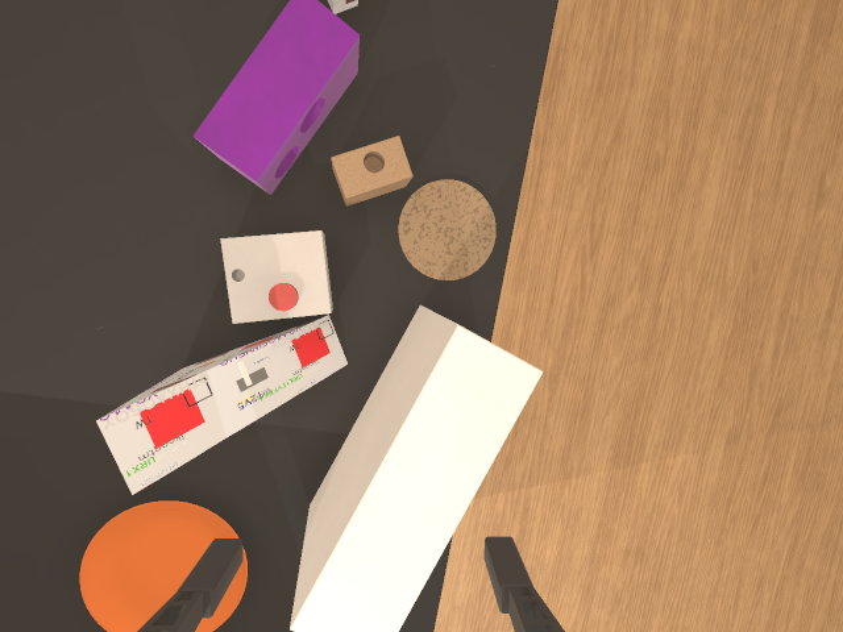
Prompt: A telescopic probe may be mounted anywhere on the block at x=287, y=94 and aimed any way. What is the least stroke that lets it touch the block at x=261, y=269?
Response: 4 cm

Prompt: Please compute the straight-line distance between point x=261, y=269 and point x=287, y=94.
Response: 14 cm

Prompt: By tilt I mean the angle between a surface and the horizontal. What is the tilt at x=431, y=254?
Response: 0°

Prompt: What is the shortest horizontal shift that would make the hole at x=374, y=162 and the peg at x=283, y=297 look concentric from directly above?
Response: 14 cm

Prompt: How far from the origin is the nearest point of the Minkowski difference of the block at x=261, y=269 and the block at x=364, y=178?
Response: 3 cm

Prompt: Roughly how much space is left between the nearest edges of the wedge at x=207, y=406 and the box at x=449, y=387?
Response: 4 cm

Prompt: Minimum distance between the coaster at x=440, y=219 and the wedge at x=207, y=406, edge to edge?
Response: 10 cm

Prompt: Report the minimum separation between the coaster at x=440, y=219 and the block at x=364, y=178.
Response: 1 cm

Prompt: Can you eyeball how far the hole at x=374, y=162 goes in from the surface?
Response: 2 cm

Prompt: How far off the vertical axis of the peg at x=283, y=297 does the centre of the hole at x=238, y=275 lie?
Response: 4 cm

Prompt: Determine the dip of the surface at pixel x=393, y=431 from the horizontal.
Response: 88°

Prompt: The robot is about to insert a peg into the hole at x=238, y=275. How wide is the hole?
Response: 1 cm

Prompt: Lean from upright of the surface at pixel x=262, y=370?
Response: 44°

